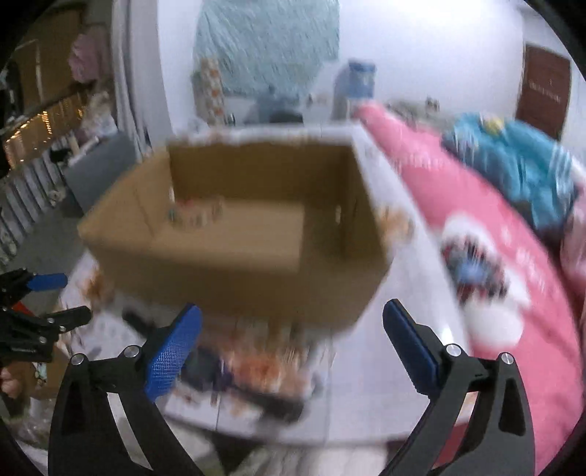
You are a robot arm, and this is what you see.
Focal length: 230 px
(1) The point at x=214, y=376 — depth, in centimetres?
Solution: Around 17.0cm.
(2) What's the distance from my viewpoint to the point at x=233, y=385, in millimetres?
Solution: Around 172mm.
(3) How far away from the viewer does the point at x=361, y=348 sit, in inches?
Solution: Around 7.9in.
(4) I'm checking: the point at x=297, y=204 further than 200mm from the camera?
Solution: Yes.
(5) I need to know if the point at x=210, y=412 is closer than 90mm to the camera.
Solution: No.
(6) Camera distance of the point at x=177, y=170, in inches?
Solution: Around 13.5in.
